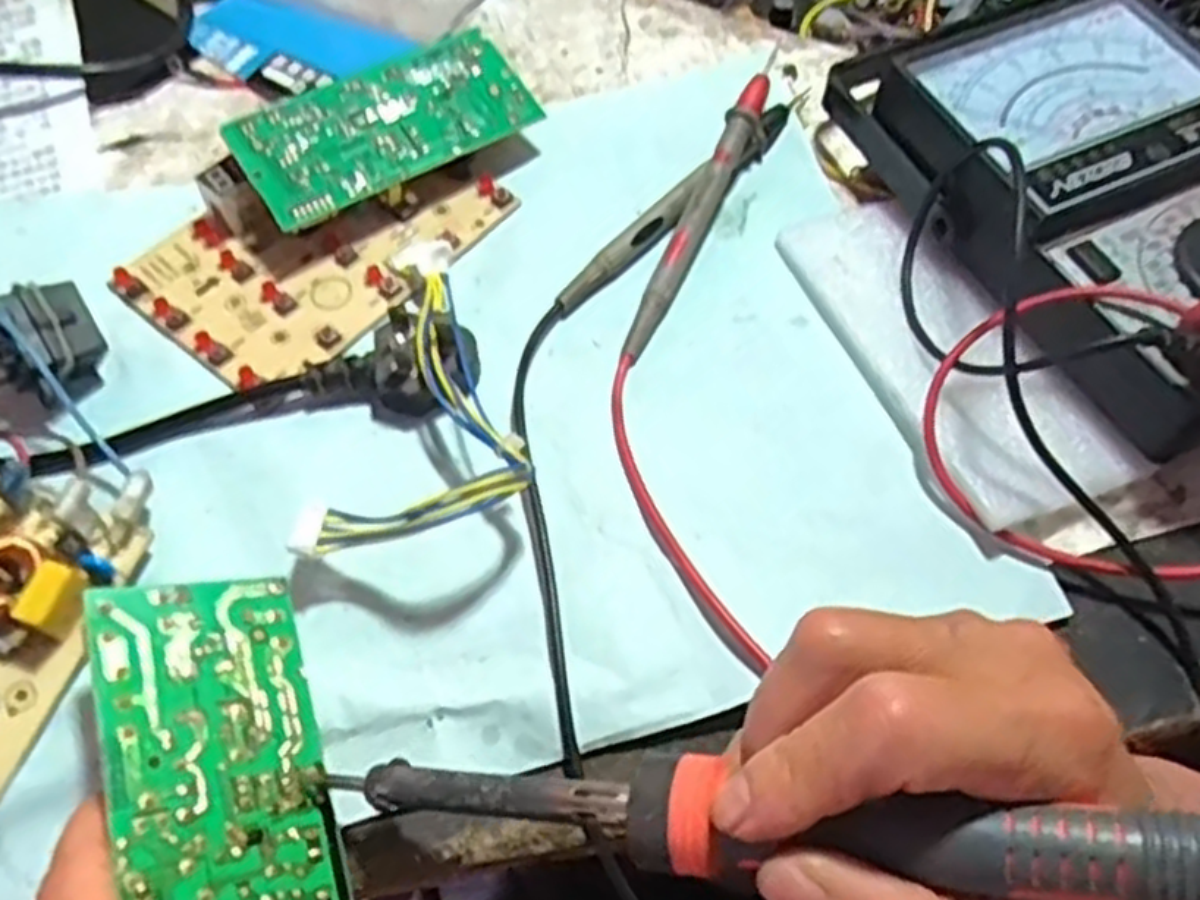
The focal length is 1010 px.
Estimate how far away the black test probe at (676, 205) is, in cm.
37.6
